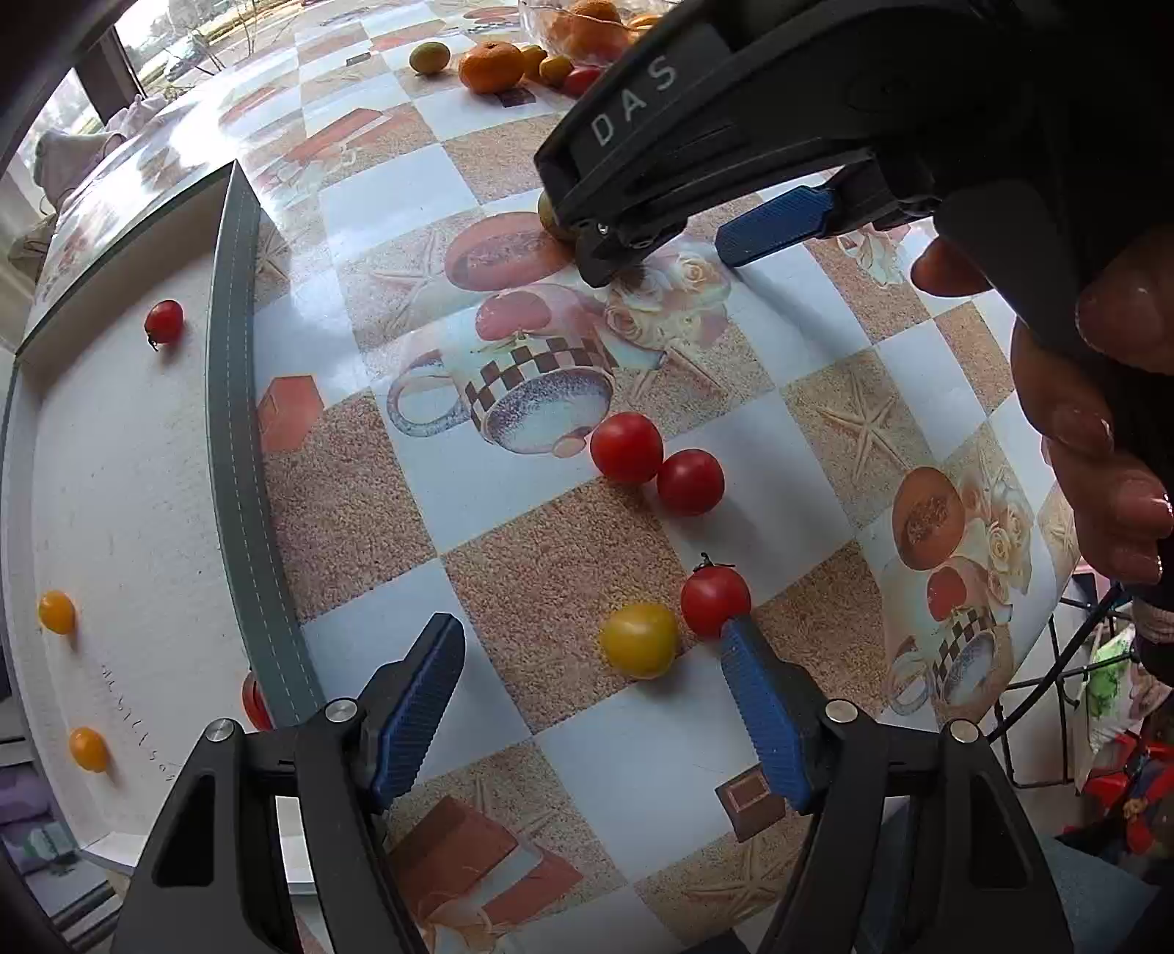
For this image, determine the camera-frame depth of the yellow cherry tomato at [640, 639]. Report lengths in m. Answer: 0.116 m
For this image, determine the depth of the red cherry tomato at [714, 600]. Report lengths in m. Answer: 0.120 m
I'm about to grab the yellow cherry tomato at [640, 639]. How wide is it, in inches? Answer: 0.9 in
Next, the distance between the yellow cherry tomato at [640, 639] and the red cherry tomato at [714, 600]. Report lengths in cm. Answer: 2.3 cm
